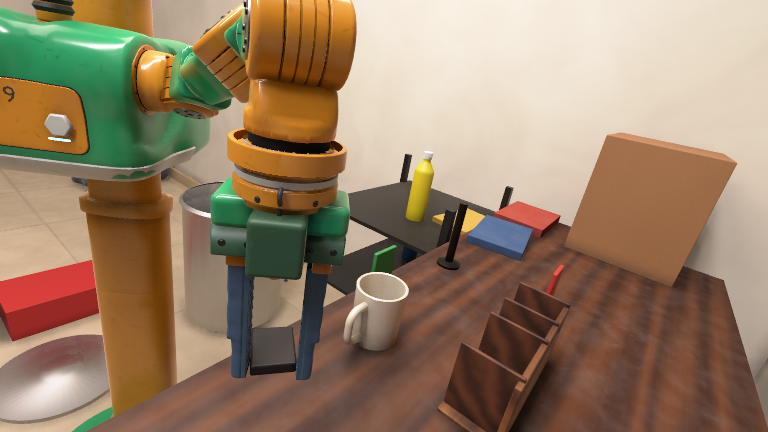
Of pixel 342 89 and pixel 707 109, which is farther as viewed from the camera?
pixel 342 89

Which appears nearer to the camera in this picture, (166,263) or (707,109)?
(166,263)

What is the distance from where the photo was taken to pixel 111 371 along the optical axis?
0.867 metres

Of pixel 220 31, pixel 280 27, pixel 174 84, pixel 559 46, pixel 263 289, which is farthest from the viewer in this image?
pixel 263 289

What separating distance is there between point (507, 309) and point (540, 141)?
100.3 cm

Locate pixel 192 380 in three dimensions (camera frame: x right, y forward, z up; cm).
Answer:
(-22.8, 44.1, -19.6)

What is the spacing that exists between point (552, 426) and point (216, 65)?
0.562 meters

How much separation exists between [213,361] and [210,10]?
7.308 ft

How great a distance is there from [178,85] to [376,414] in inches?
18.71

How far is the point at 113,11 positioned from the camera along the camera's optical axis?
0.597 m

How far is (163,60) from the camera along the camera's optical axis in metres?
0.505

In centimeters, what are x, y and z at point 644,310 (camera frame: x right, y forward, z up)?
(55.4, 78.8, -20.1)

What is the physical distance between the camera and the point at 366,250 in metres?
1.503

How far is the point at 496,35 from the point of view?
1388mm

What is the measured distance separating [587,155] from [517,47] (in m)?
0.465

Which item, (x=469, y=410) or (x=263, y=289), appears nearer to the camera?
(x=469, y=410)

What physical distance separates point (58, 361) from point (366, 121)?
153.5cm

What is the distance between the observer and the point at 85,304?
1.526m

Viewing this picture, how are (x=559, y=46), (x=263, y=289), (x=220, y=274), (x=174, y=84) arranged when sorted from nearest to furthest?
(x=174, y=84)
(x=559, y=46)
(x=220, y=274)
(x=263, y=289)

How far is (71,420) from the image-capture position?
1.147 metres

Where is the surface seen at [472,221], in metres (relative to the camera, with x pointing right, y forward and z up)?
(0.289, 1.211, -0.018)

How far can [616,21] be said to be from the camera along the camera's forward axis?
1162 millimetres

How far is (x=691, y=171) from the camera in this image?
2.797 ft
